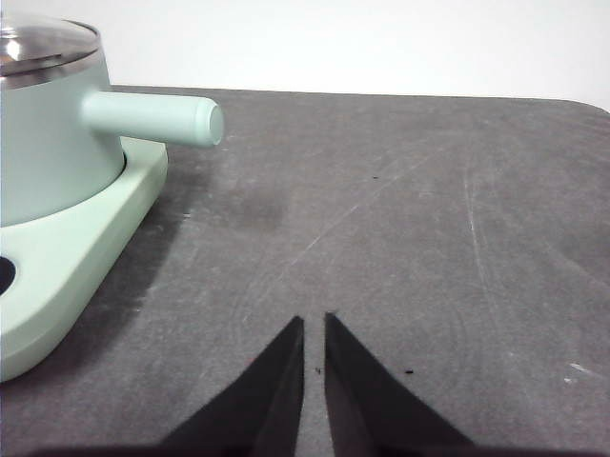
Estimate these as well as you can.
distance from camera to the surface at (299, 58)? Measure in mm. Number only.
667

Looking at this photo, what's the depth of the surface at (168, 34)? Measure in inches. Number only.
25.7

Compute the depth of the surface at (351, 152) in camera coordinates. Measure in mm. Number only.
505

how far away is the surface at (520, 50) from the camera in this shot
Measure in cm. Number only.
65.4

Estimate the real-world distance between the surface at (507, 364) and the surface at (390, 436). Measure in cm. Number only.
22.1

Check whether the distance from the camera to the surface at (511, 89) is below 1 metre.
Yes.

